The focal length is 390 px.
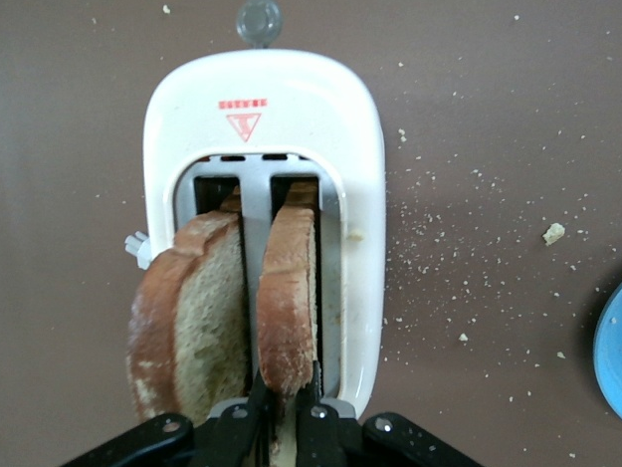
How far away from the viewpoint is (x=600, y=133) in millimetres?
311

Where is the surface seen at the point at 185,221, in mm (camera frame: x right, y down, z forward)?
(-68, -6, 209)

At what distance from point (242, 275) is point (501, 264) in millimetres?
247

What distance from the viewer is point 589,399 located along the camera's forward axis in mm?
358

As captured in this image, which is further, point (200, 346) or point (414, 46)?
point (414, 46)

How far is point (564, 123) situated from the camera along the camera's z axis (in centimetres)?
31.3

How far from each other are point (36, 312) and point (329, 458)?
18.31 inches

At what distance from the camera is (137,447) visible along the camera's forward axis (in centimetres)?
10.0

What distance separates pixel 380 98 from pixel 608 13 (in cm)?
17.9

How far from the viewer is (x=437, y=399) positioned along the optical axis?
0.38 m

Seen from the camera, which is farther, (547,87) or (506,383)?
(506,383)

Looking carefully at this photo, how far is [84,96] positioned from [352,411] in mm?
382

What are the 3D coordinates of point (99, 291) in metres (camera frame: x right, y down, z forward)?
(-0.228, 0.062, 0.412)

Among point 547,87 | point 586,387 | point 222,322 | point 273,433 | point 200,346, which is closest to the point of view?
point 273,433

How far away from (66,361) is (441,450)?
47.4 centimetres

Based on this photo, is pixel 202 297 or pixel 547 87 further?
pixel 547 87

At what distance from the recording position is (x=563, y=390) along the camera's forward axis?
0.36 metres

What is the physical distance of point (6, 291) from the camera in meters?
0.43

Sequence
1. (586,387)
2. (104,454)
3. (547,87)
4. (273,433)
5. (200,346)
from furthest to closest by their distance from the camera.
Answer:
(586,387)
(547,87)
(200,346)
(273,433)
(104,454)

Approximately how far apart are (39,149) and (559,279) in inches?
20.20

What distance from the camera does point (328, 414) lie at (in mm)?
117

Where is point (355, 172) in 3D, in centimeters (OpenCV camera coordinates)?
(2.2, -3.0, 18.9)

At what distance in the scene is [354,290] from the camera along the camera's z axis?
7.85 inches
